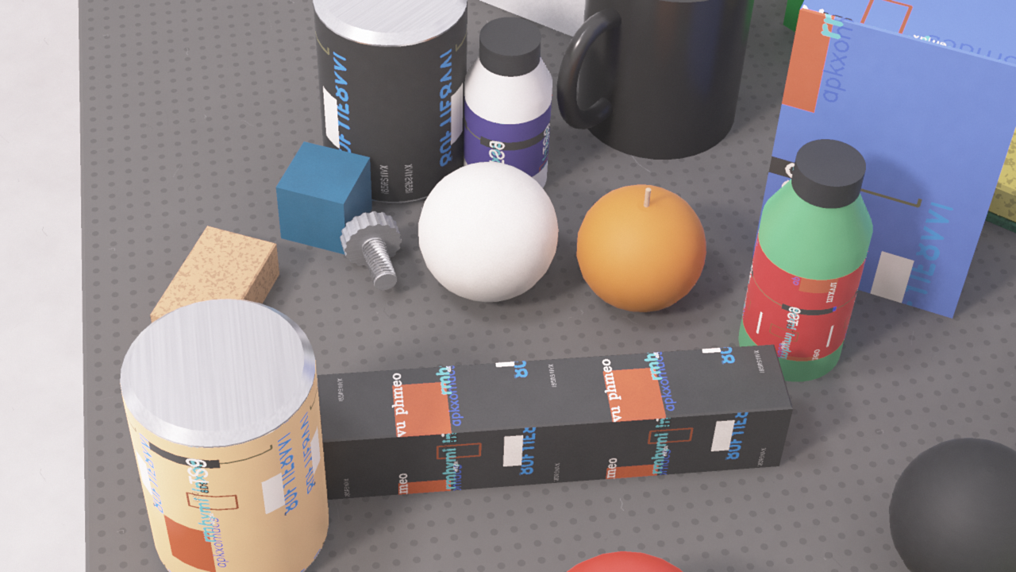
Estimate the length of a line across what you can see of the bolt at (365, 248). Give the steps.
True span ≈ 2.7 cm
Edges: (342, 246), (394, 252)
Apparent span = √((394 - 342)² + (252 - 246)²) = 52 px
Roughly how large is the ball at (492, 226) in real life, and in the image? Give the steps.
True span ≈ 6.5 cm
Edges: (438, 281), (537, 182)
Apparent span = √((537 - 438)² + (281 - 182)²) = 140 px
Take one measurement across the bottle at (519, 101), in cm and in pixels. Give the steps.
True span ≈ 4.3 cm
Edges: (464, 99), (551, 103)
Apparent span = √((551 - 464)² + (103 - 99)²) = 87 px
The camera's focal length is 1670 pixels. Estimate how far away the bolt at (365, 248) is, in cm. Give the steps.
Depth = focal length × true span / apparent span = 1670 × 2.7 / 52 = 86.7 cm
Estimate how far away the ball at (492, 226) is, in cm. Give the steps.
Depth = focal length × true span / apparent span = 1670 × 6.5 / 140 = 77.5 cm
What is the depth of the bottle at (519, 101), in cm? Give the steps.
Depth = focal length × true span / apparent span = 1670 × 4.3 / 87 = 82.5 cm
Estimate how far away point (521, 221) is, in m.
0.768
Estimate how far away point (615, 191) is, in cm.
79.3
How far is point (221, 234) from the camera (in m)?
0.806
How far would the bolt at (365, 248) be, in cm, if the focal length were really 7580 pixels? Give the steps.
Depth = focal length × true span / apparent span = 7580 × 2.7 / 52 = 393.6 cm
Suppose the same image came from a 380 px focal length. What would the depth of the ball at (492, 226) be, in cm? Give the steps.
Depth = focal length × true span / apparent span = 380 × 6.5 / 140 = 17.6 cm
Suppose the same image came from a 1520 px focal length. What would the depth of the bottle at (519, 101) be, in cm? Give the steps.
Depth = focal length × true span / apparent span = 1520 × 4.3 / 87 = 75.1 cm
